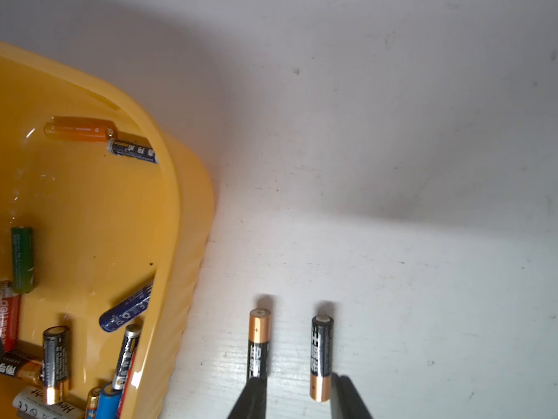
Relative to where the gripper currently aims, the green cylindrical battery at pixel (20, 233) lies 18.6 cm left and 1.0 cm up.
To center on the red battery at pixel (6, 326), the arm must translate left.
The distance between the camera and the red battery at pixel (6, 326) comes out to 18.9 cm.
